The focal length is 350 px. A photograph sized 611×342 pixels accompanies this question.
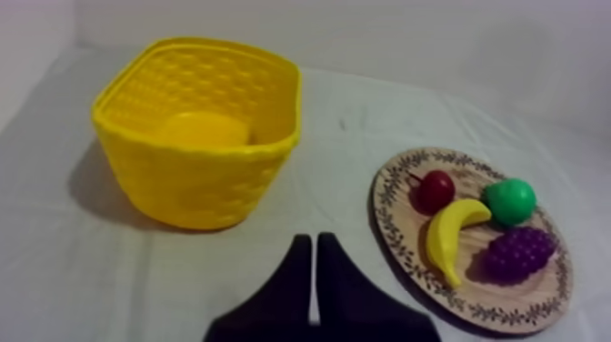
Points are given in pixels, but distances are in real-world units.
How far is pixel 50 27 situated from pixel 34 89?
0.122 meters

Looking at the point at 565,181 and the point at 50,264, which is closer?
the point at 50,264

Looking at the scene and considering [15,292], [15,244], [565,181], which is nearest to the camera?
[15,292]

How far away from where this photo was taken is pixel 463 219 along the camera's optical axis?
1.260 feet

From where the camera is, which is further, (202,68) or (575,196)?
(575,196)

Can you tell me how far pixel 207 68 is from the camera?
0.441 meters

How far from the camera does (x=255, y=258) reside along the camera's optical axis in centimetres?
32.8

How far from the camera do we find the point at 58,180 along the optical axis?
33.4 cm

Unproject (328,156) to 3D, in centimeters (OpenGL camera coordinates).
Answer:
(3.1, 2.3, -47.7)

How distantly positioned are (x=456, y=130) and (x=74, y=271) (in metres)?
0.647

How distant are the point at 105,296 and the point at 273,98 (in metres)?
0.309

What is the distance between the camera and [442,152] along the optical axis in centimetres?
53.5

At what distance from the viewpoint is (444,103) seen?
0.712m

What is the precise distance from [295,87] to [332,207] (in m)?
0.142

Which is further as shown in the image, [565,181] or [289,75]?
[565,181]

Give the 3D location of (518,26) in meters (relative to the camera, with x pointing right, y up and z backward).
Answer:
(0.494, 0.340, -0.652)

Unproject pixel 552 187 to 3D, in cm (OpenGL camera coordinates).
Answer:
(48.3, -2.7, -56.3)

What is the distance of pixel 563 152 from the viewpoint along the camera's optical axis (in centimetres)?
70.6

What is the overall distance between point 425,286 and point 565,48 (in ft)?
2.613

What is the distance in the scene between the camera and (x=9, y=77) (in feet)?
1.241

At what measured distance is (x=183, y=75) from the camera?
43.6 cm

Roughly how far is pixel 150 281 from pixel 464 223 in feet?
1.142

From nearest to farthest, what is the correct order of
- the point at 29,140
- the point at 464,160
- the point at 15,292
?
1. the point at 15,292
2. the point at 29,140
3. the point at 464,160
